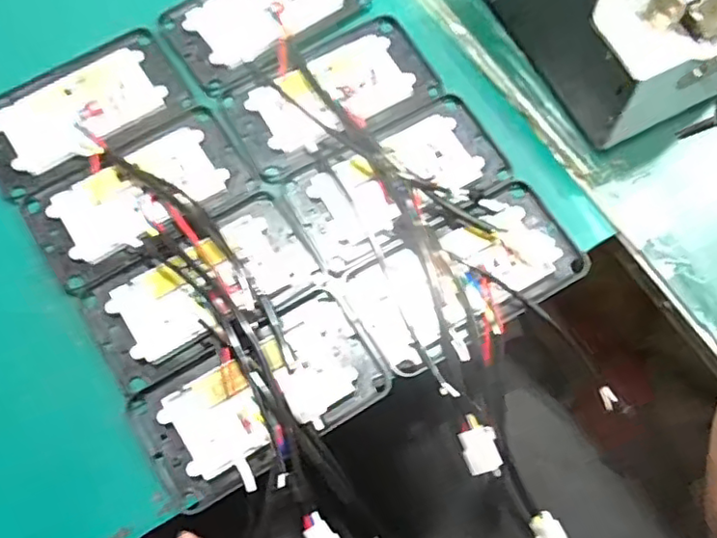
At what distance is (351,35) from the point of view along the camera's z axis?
51.7cm

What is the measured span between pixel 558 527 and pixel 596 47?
336 mm

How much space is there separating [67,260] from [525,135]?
346mm

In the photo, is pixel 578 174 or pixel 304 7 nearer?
pixel 578 174

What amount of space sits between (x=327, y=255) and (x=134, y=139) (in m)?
0.172

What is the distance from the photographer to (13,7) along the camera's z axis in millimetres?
563

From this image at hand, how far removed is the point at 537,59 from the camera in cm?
49.6

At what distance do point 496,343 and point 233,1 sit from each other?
0.352 meters

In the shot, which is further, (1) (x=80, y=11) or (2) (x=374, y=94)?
(1) (x=80, y=11)

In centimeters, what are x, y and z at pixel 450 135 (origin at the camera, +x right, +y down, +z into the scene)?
(7.1, -9.6, 47.1)

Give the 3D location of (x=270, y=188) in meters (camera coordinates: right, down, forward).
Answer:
(-0.062, -0.055, 0.462)

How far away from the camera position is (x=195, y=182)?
46.4 centimetres

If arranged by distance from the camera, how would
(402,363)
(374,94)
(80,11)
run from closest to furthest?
(402,363) → (374,94) → (80,11)

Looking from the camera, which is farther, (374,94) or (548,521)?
(374,94)

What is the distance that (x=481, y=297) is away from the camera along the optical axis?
404 mm

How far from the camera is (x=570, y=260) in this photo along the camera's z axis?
0.425 m

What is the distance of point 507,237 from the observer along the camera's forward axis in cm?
42.6

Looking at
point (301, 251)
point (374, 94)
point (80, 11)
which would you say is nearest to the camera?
point (301, 251)

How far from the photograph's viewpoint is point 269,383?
38.3 cm

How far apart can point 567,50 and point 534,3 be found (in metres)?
0.045

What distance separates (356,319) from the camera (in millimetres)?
416

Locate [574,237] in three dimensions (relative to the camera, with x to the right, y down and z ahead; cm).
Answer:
(15.5, -2.0, 42.8)

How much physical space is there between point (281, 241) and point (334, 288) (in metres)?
0.054
